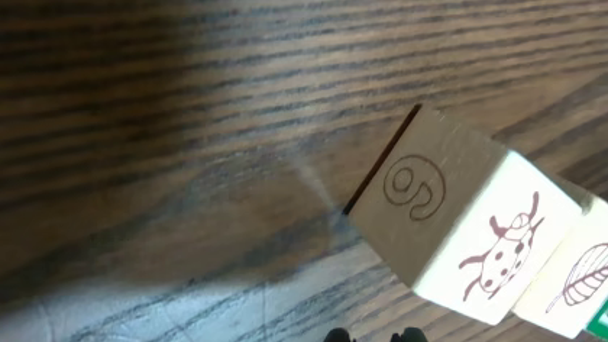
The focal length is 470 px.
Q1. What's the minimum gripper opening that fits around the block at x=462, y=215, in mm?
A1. 39mm or so.

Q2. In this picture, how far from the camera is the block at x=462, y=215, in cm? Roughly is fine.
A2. I'd estimate 8cm.

